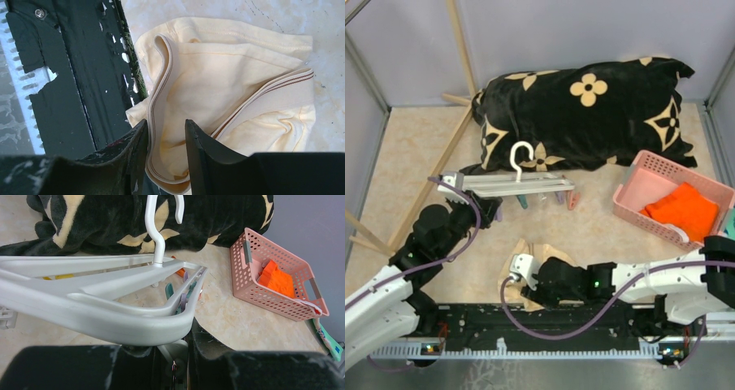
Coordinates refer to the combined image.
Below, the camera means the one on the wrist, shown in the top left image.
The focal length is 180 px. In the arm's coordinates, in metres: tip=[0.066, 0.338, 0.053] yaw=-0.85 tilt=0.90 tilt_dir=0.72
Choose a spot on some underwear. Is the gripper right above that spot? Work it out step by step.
Underwear: at (227, 81)
Spot straight below the gripper: (168, 121)
Error right in the image ≈ 0.056 m
Error up in the image ≈ 0.038 m
Image right, in the arm's axes = (cos(yaw), sin(yaw)) = (cos(-0.85), sin(-0.85)) = (0.660, -0.751)
Image up, in the arm's axes = (-sin(yaw), cos(yaw)) = (0.751, 0.660)
Move = error right × image right + error up × image up = 0.056 × (0.660, -0.751) + 0.038 × (0.751, 0.660) = (0.065, -0.017) m
Target = tip + move = (0.066, 0.338) + (0.065, -0.017) = (0.131, 0.321) m
Length of the move = √(0.065² + (-0.017)²) = 0.067 m
Lined up (within 0.02 m)? 0.067 ≥ 0.02, so no
